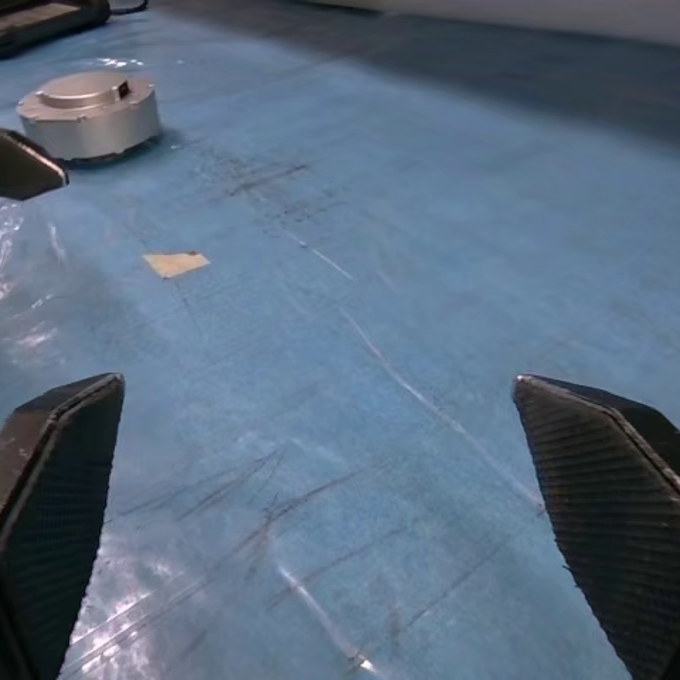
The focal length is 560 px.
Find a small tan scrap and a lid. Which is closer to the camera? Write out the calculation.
Small tan scrap: at (174, 261), depth ≈ 27.3 cm
Lid: at (89, 112), depth ≈ 35.6 cm
Compare the depths: 27.3 < 35.6
Answer: small tan scrap
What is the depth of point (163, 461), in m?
0.186
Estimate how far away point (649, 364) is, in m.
0.197
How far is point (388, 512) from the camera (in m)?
0.165
